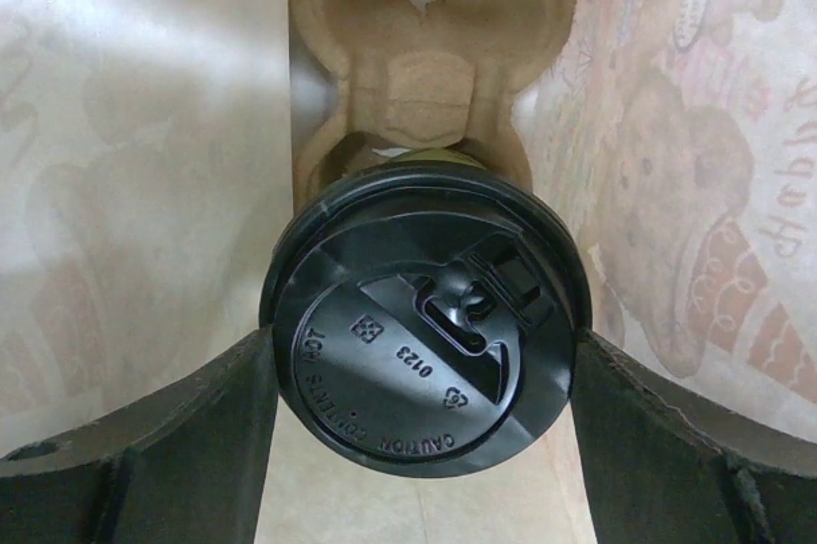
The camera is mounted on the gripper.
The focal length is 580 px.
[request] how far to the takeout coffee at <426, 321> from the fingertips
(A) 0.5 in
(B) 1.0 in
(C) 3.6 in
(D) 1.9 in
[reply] A
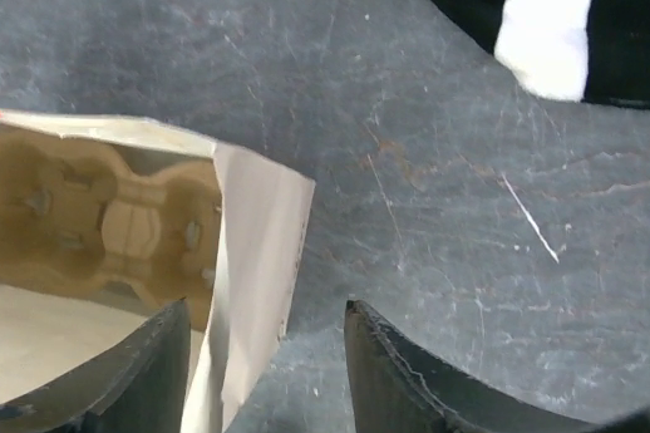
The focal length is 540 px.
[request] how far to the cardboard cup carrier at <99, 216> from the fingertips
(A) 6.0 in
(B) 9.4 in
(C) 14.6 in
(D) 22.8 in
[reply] B
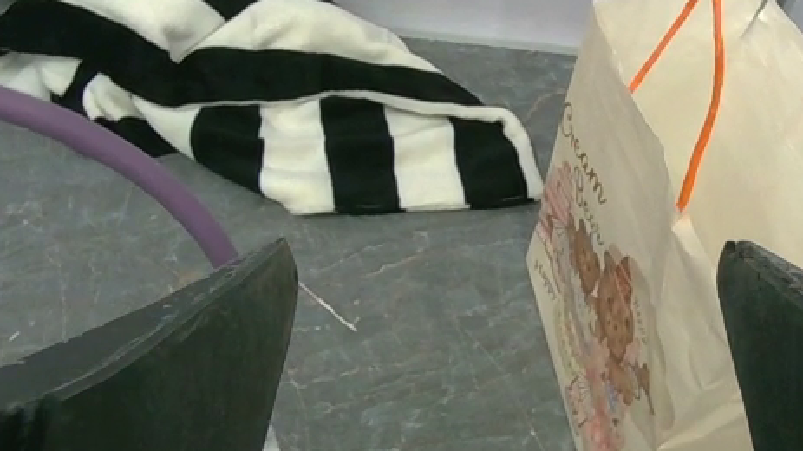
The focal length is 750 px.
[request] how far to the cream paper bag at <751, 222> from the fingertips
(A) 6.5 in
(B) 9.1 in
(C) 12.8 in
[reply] C
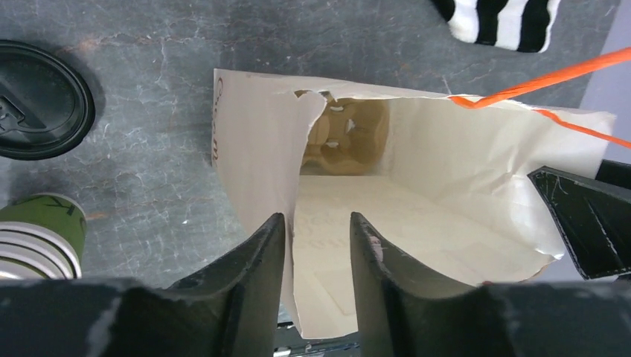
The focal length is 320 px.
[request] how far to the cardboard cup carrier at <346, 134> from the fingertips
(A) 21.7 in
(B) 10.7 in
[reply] B
